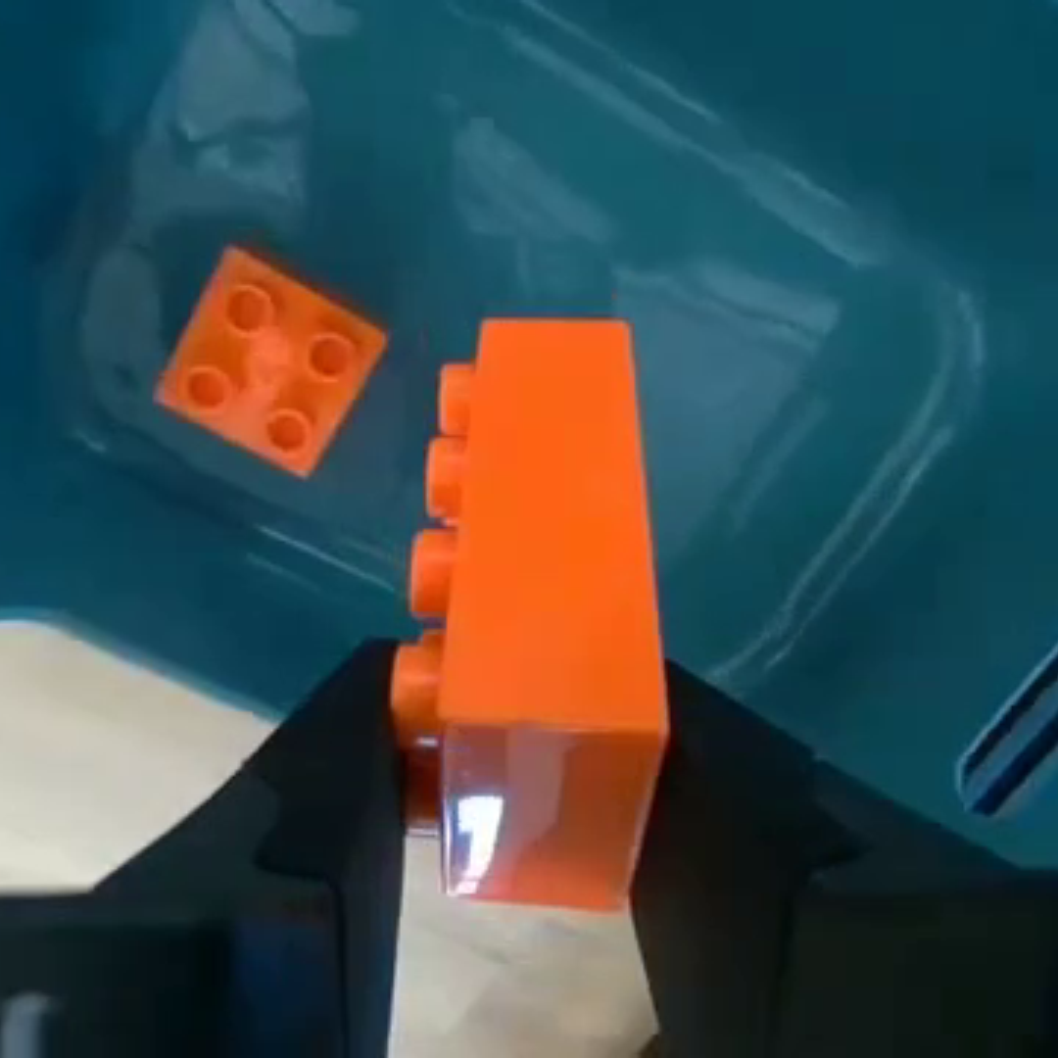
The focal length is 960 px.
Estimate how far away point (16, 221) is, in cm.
15.9
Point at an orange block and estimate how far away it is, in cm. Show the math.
Pixel: (277, 351)
Opposite edges: (190, 321), (348, 405)
Size in pixels = √((348 − 190)² + (405 − 321)²) = 179 px
True size ≈ 3.1 cm
Depth = focal length × true size / size in pixels = 960 × 3.1 / 179 = 16.6 cm
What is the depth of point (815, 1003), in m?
0.061
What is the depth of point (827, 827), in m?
0.064
